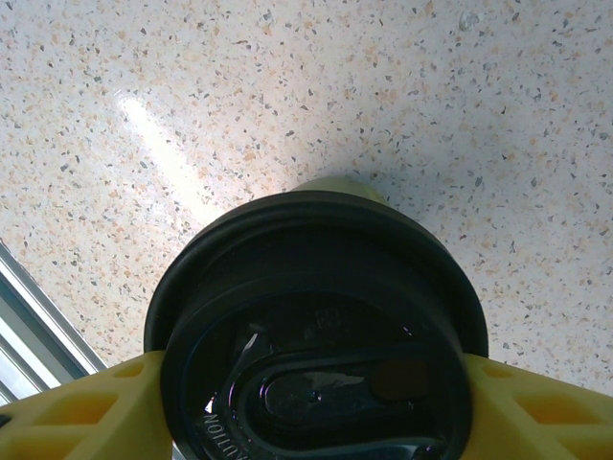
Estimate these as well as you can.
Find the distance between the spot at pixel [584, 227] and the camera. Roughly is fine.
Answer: Measured from the camera, the spot at pixel [584, 227] is 187 mm away.
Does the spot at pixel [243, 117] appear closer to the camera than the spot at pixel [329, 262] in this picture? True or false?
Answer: False
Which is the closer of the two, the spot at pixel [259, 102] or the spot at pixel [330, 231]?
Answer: Out of the spot at pixel [259, 102] and the spot at pixel [330, 231], closest to the camera is the spot at pixel [330, 231].
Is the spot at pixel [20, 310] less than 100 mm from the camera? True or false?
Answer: False
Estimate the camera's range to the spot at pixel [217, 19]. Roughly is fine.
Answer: The spot at pixel [217, 19] appears at a camera distance of 176 mm.
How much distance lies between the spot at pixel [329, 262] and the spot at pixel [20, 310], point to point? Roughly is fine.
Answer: The direct distance between the spot at pixel [329, 262] and the spot at pixel [20, 310] works out to 259 mm.
